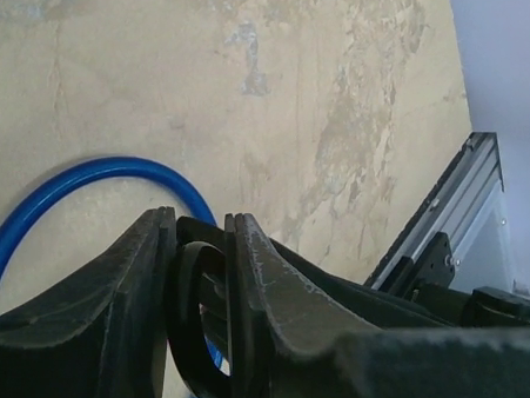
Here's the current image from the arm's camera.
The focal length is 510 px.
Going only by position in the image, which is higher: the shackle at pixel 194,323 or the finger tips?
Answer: the finger tips
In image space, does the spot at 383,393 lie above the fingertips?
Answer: no
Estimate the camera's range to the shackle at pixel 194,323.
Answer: 119 millimetres
